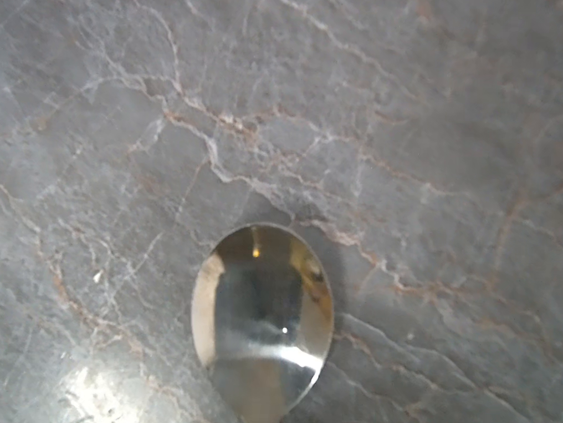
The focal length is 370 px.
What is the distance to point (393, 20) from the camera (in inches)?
4.20

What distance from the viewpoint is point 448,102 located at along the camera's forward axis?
10.4 cm

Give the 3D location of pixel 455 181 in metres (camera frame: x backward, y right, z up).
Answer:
(-0.101, 0.045, 0.006)

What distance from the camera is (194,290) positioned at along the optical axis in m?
0.096

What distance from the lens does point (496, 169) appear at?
0.333ft

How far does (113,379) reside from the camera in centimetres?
9.5

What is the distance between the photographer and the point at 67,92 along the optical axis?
0.105 meters

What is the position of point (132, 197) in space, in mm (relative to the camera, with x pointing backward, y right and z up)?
(-101, -41, 3)

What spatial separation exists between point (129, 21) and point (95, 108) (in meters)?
0.024

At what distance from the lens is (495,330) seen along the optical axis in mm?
96

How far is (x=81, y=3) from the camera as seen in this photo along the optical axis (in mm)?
108

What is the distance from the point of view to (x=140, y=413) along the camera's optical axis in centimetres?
9.4

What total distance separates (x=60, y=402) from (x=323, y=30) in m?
0.119

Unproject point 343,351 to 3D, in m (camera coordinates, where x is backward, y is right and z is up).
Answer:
(-0.096, 0.016, -0.035)

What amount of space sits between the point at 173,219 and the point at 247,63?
1.74 inches

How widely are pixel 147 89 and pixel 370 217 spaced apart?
0.227ft

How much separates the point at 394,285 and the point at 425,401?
0.029 meters

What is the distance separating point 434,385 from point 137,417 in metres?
0.079
